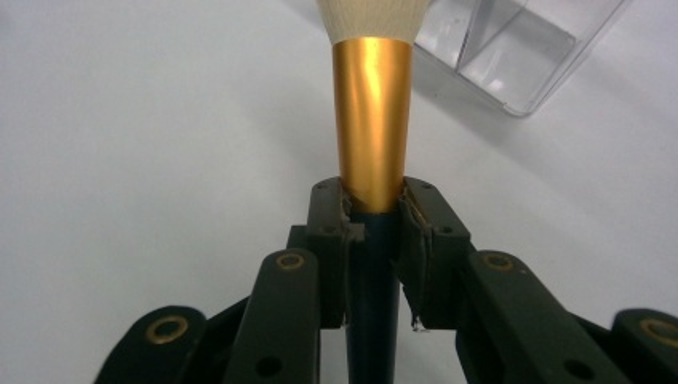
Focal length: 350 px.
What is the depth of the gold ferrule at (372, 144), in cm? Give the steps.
True size: about 4.2 cm
Edge pixels: (372, 37), (372, 212)
Size in the image = 212 - 37 = 175 px
Depth = focal length * true size / size in the image = 350 * 4.2 / 175 = 8.4 cm
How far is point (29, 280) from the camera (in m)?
0.18
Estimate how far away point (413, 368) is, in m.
0.14
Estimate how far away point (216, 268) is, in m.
0.17
